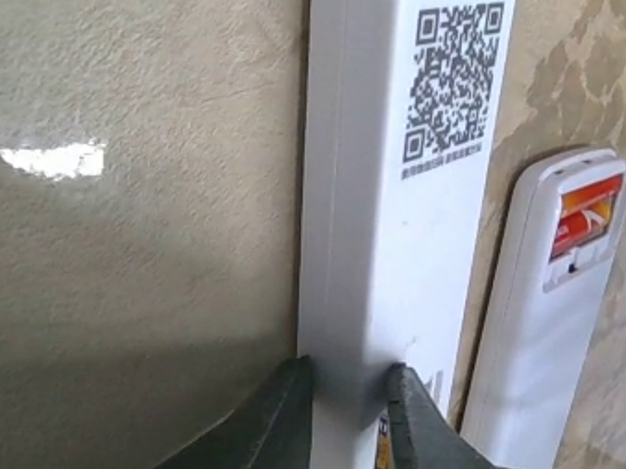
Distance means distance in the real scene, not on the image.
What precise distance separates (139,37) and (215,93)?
0.016 metres

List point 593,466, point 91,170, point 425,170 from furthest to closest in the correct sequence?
point 593,466
point 425,170
point 91,170

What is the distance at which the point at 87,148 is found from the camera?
0.105m

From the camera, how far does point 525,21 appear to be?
17.2 cm

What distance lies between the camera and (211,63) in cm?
11.4

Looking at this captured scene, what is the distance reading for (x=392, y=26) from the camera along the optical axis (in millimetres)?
109

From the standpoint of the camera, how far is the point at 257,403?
4.63 inches

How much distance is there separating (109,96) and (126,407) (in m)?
0.054

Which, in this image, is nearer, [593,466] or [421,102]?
[421,102]

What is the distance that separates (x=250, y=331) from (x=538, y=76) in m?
0.104

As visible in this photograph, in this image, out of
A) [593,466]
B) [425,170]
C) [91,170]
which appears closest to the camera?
[91,170]

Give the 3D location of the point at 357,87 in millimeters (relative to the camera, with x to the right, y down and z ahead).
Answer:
(7, -23, 116)

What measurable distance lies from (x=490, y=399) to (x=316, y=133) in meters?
0.127

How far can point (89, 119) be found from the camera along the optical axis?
10.3 cm

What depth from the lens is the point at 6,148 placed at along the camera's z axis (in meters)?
0.097

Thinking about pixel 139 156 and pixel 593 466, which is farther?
pixel 593 466

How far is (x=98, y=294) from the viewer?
115 mm

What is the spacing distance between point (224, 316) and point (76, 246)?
35 millimetres

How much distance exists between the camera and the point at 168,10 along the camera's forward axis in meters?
0.106

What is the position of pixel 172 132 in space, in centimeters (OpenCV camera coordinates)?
(-2.1, -1.6, 11.3)

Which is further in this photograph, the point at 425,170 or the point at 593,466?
the point at 593,466

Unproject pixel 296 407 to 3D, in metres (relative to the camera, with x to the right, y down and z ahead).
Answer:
(-0.003, 0.031, 0.131)

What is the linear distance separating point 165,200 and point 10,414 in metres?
0.039
